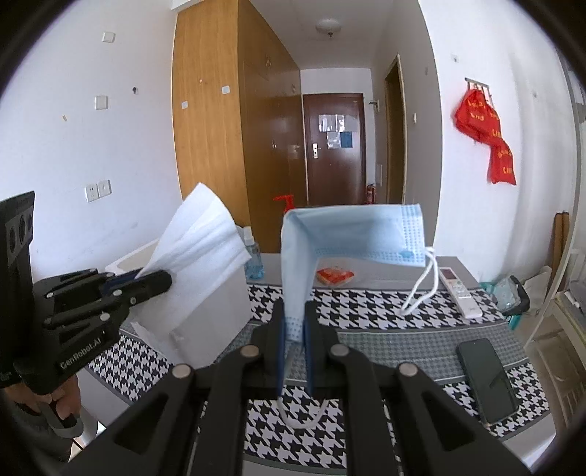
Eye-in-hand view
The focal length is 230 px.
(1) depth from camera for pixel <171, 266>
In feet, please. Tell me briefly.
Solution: Pixel <171, 266> appears at a camera distance of 0.5 ft.
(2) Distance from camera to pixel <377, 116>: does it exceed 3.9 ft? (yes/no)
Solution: yes
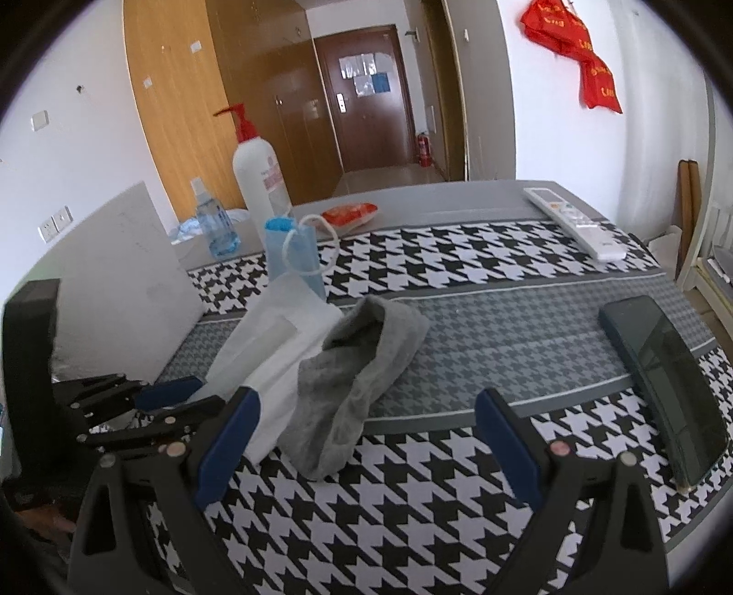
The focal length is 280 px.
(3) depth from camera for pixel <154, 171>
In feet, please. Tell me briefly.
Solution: Pixel <154, 171> appears at a camera distance of 3.6 ft.
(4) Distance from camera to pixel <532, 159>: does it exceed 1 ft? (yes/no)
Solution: yes
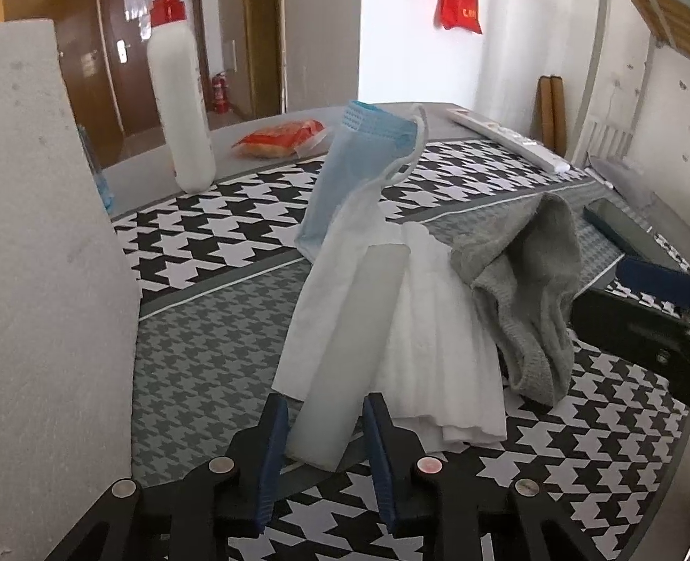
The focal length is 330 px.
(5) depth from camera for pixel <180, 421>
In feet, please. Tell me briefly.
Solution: Pixel <180, 421> appears at a camera distance of 0.4 ft.
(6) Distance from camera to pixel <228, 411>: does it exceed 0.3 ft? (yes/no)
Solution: yes
